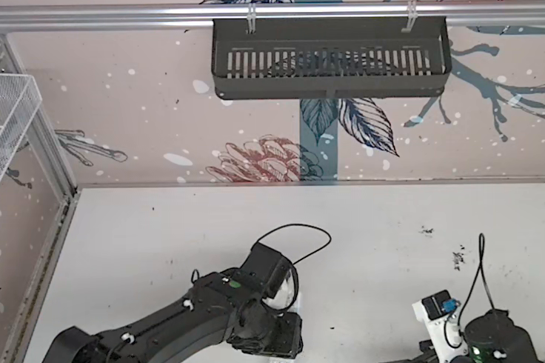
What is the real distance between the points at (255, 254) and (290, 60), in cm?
52.1
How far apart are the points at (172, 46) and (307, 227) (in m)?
0.505
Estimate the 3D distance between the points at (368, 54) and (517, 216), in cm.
48.5
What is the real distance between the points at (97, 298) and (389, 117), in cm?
71.8
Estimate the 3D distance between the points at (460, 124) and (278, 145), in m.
0.408
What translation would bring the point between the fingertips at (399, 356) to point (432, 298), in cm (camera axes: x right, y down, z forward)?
2.4, -10.0, -9.9
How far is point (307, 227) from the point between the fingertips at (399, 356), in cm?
23.8
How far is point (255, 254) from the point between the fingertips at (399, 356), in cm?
26.6
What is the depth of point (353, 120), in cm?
117.6
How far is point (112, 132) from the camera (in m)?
1.199
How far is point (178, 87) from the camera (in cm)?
111.0
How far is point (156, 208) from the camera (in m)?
1.229
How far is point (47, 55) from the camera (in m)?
1.051
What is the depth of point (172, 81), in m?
1.105
